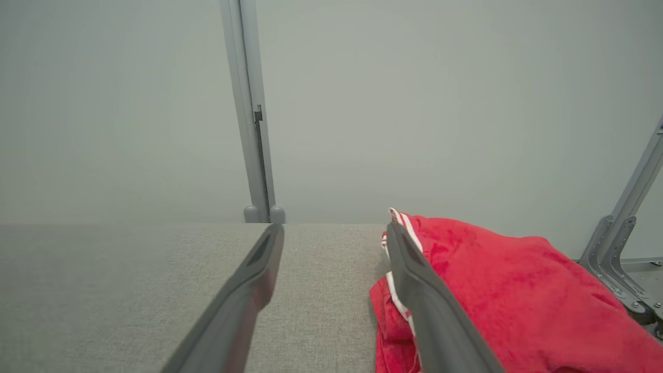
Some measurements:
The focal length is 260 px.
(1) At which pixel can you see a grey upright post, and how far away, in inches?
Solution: (x=253, y=129), 25 inches
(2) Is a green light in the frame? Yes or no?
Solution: No.
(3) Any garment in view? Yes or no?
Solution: Yes.
